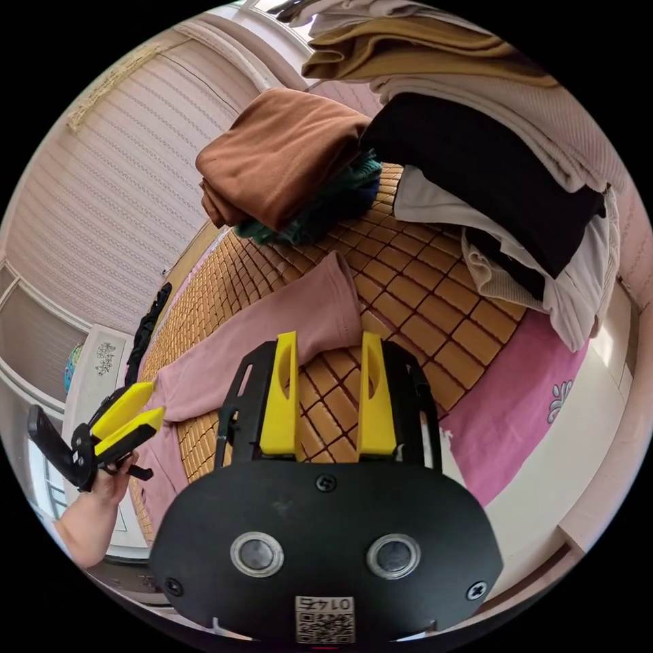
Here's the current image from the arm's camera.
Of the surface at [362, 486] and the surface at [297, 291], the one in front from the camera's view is the surface at [362, 486].
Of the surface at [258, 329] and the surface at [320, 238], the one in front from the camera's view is the surface at [258, 329].
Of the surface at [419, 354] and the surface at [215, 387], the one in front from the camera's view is the surface at [419, 354].
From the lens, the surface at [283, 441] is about 6.1cm away.
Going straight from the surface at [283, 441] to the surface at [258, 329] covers 18.7cm.
